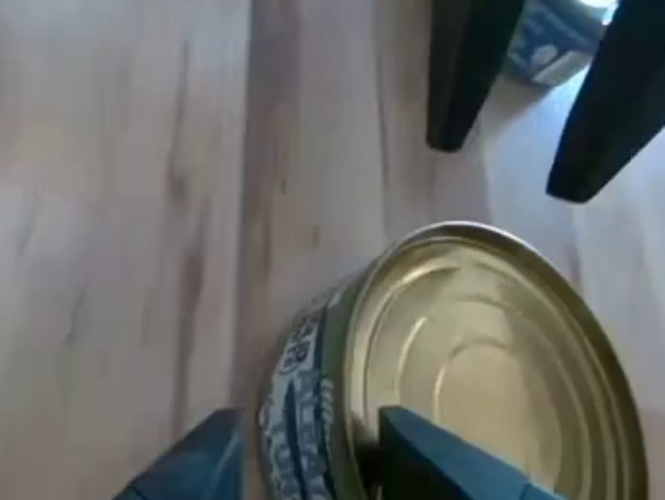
gripper advance to level with the gold-lidded tin at (458, 335) (mm) ... 13
the gold-lidded tin at (458, 335) side relative to gripper (left/right) ... right
